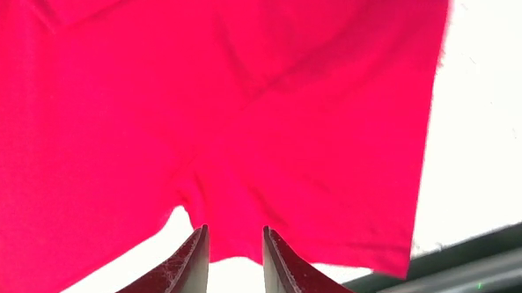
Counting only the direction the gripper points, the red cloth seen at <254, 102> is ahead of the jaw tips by 10.1 cm.
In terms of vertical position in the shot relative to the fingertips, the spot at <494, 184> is further up.
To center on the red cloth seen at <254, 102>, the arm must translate right.
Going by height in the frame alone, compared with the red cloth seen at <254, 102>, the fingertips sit lower.
